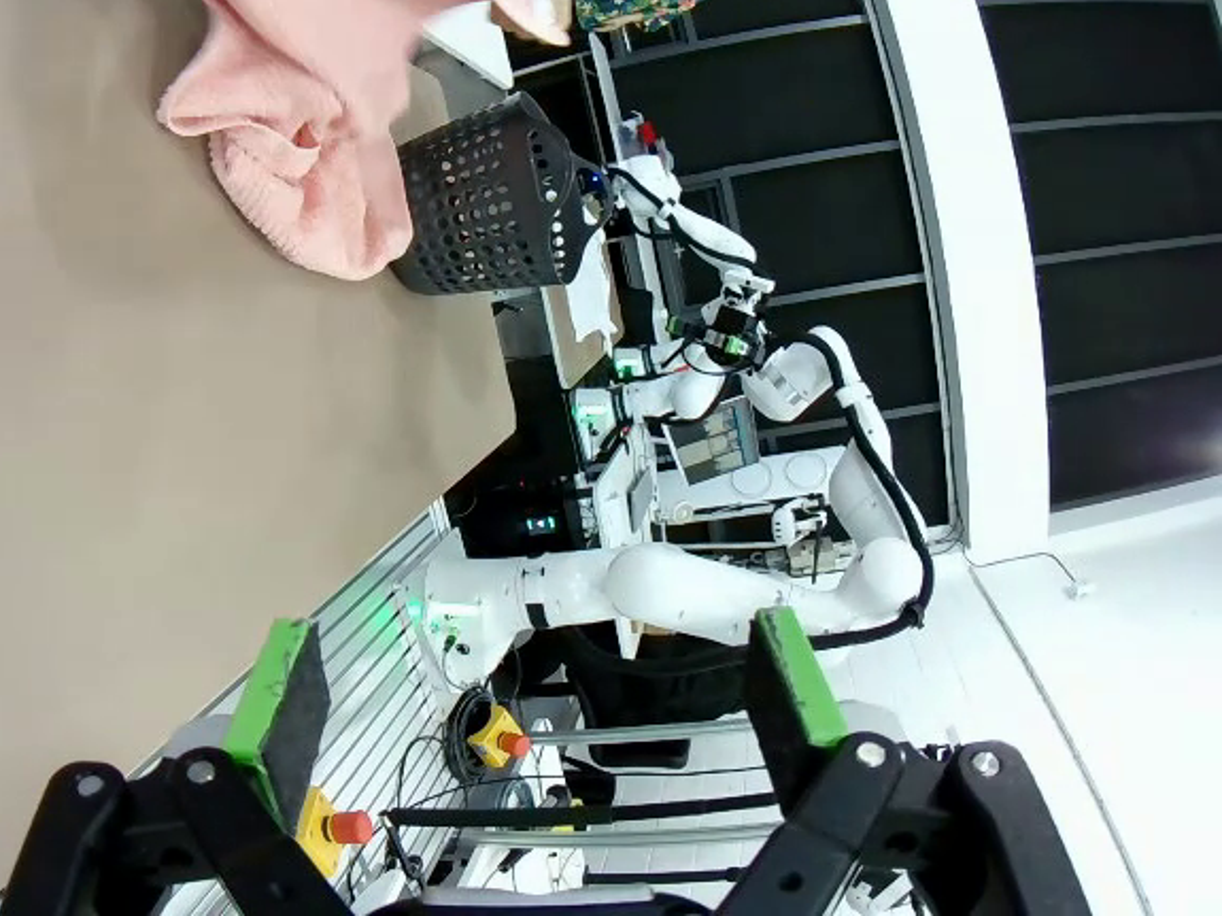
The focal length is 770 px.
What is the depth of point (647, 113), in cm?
432.6
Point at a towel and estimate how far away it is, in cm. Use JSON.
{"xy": [317, 139], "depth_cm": 67.3}
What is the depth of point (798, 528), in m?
3.032
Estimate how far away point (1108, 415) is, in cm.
388.0
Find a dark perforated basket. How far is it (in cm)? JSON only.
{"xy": [491, 188], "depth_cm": 79.7}
